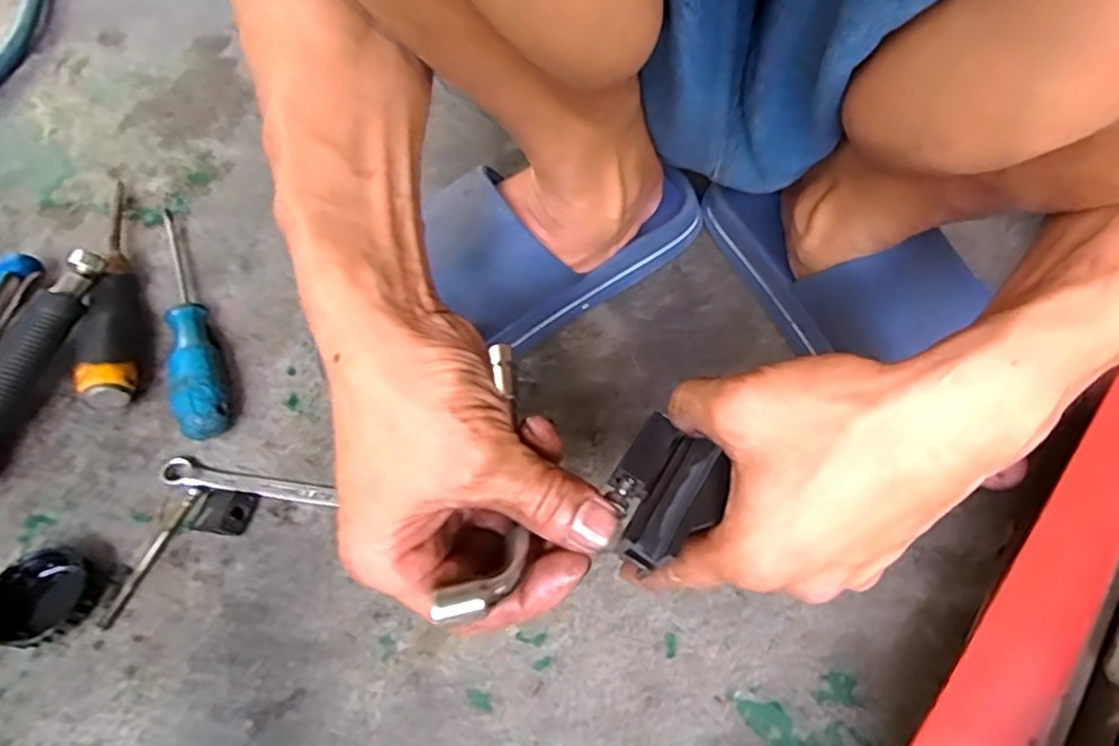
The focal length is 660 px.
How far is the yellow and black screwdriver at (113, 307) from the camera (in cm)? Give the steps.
Edge pixels: (124, 184), (92, 405)
Actual size across the line of sight ~ 14.8 cm
Size in the image = sqrt((124 - 92)**2 + (405 - 184)**2) = 223 px
Distance from the camera = focal length * actual size / size in the image = 660 * 14.8 / 223 = 43.8 cm
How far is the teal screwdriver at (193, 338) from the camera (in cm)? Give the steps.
Edge pixels: (170, 210), (184, 436)
Actual size across the line of sight ~ 14.7 cm
Size in the image = sqrt((184 - 170)**2 + (436 - 210)**2) = 226 px
Distance from the camera = focal length * actual size / size in the image = 660 * 14.7 / 226 = 42.9 cm
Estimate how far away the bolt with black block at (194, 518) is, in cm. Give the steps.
Edge pixels: (100, 616), (260, 501)
Actual size across the line of sight ~ 10.5 cm
Size in the image = sqrt((260 - 100)**2 + (616 - 501)**2) = 197 px
Distance from the camera = focal length * actual size / size in the image = 660 * 10.5 / 197 = 35.2 cm
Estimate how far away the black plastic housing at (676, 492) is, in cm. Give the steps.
Edge pixels: (706, 438), (626, 560)
Actual size across the line of sight ~ 5.7 cm
Size in the image = sqrt((706 - 626)**2 + (560 - 438)**2) = 146 px
Distance from the camera = focal length * actual size / size in the image = 660 * 5.7 / 146 = 25.8 cm
